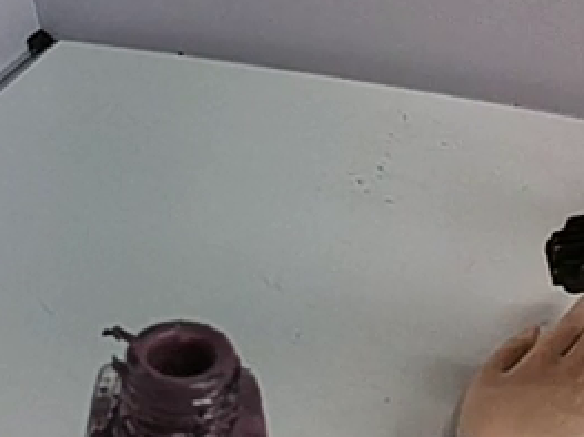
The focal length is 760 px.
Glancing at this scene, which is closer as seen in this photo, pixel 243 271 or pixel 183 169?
pixel 243 271

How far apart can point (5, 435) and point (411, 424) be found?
0.250m

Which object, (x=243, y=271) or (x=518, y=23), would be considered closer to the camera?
(x=243, y=271)

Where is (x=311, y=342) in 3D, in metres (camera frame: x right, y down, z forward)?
(0.014, 0.082, 0.500)

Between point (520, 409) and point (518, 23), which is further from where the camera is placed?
point (518, 23)

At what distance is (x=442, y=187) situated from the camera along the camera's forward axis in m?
0.617

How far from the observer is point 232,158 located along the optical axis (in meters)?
0.659

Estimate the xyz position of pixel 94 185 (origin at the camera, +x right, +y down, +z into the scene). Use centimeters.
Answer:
(-16.9, -2.8, 63.3)

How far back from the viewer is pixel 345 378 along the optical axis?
0.475 metres

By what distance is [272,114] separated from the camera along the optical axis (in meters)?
0.706

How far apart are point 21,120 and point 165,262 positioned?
26.8 cm

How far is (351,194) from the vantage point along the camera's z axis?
0.614 meters

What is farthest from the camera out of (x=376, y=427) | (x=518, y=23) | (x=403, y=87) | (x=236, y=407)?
(x=403, y=87)

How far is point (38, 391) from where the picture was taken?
1.534 ft

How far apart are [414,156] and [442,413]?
0.865 ft

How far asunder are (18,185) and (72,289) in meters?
0.150

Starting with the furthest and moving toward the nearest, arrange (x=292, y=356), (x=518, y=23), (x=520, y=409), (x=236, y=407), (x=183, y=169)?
(x=518, y=23) → (x=183, y=169) → (x=292, y=356) → (x=520, y=409) → (x=236, y=407)

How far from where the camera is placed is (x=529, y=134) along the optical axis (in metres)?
0.672

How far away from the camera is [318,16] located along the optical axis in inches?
29.97

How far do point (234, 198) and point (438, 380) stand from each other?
235 mm

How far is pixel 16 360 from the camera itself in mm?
487

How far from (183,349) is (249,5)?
739 mm

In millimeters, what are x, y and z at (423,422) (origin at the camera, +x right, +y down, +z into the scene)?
(81, 124, 448)
